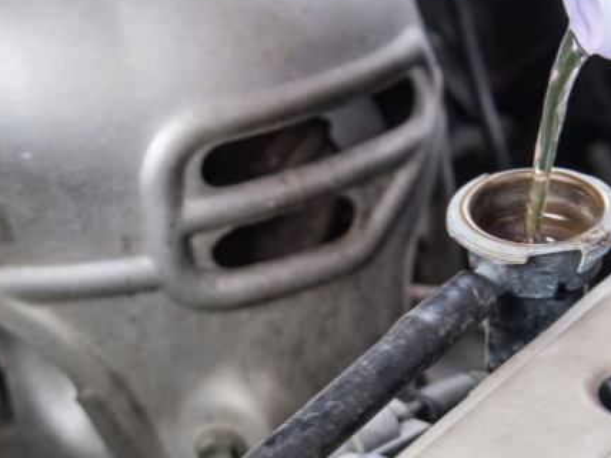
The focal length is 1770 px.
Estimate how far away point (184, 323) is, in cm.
52.8
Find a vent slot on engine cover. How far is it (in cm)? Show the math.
Location: (310, 137)
Opposite edges: (202, 176), (413, 99)
Apparent size = √((413 - 202)² + (176 - 99)²) = 225 px
Real size ≈ 7.0 cm
Distance = focal length · real size / apparent size = 1770 · 7.0 / 225 = 55.1 cm
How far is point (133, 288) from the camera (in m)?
0.520
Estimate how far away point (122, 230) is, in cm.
51.4
